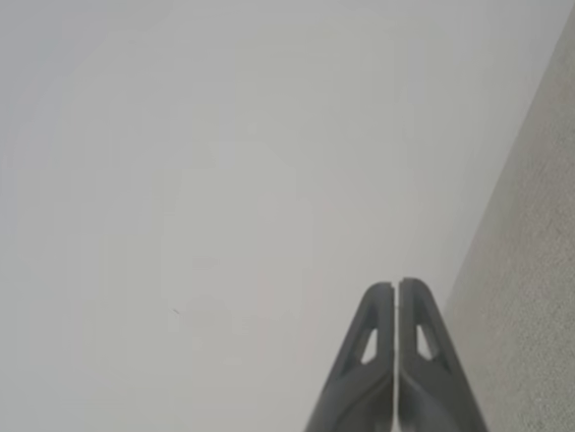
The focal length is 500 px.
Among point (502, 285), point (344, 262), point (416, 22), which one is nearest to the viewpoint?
point (502, 285)

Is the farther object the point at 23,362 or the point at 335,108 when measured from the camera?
the point at 23,362

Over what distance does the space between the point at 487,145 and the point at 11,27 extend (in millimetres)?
480

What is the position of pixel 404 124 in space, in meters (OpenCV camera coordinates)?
(0.125, -0.097, 0.523)

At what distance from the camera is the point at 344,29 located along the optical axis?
1.601ft

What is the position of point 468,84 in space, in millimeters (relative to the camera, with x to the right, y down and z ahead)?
(190, -139, 502)

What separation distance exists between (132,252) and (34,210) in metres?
0.11

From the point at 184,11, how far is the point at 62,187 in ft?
0.76

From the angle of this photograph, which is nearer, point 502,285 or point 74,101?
point 502,285

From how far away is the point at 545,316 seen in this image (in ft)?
0.83

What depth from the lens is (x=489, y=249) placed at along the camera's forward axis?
360 mm

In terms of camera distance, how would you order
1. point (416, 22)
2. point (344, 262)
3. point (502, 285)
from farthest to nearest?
point (344, 262)
point (416, 22)
point (502, 285)

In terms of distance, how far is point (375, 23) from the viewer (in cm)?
48.3

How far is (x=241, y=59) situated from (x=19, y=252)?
33.7cm

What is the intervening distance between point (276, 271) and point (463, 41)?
33.8 centimetres

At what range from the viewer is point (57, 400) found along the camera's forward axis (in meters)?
0.73

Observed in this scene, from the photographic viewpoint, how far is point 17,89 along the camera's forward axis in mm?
534

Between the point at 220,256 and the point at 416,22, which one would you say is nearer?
the point at 416,22

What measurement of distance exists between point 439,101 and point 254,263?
28.5cm

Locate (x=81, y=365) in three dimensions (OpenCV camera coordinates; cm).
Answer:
(-25.6, 19.0, 70.3)

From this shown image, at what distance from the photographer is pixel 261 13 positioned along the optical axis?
487 millimetres

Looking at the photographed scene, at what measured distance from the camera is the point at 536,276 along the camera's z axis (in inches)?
10.69

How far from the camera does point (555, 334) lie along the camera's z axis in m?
0.24
